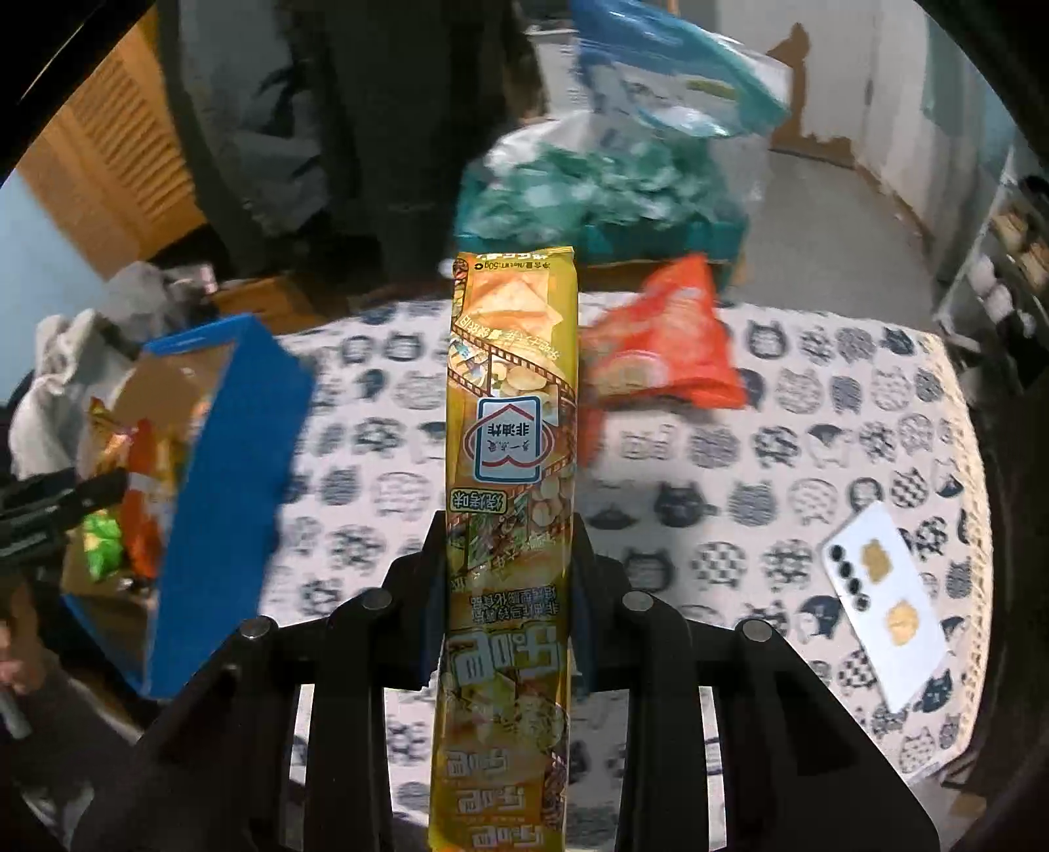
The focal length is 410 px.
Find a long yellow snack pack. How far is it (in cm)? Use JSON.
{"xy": [500, 729], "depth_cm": 8.6}
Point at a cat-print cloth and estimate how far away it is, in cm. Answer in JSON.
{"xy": [715, 510], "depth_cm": 24.9}
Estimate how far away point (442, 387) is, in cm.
32.7
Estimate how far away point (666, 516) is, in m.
0.256
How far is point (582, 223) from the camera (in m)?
0.357
